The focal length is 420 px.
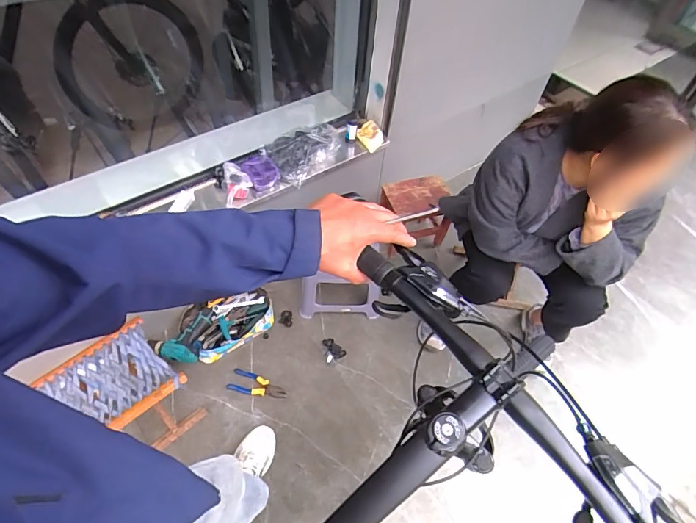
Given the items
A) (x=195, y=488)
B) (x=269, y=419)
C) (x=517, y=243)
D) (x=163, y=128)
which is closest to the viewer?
(x=195, y=488)

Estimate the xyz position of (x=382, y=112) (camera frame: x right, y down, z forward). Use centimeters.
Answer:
(12.4, -53.2, 150.2)

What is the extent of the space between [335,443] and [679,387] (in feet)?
4.577

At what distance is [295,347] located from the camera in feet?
4.841

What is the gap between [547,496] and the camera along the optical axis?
4.247ft

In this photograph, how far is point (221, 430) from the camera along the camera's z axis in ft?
4.273

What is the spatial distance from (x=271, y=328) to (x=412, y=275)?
3.509 feet

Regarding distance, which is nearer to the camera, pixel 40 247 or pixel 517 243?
pixel 40 247

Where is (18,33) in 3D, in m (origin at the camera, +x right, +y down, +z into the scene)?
(-1.143, -0.791, 1.463)

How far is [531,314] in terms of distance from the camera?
1.493m

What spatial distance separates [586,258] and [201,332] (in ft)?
3.799

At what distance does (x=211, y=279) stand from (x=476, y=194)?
0.839m

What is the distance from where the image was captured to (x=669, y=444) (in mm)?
1570

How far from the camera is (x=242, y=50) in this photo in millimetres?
1852

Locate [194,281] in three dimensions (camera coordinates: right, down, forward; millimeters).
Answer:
(-154, 20, 425)

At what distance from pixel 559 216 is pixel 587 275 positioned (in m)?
0.167

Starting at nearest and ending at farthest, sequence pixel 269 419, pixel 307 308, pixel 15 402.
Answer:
pixel 15 402
pixel 269 419
pixel 307 308

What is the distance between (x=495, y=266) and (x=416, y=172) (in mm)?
842

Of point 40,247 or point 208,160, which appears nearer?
point 40,247

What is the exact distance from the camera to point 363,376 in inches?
56.56

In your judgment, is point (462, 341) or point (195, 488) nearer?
point (462, 341)

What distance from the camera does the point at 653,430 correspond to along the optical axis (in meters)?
1.598

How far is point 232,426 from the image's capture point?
1315mm
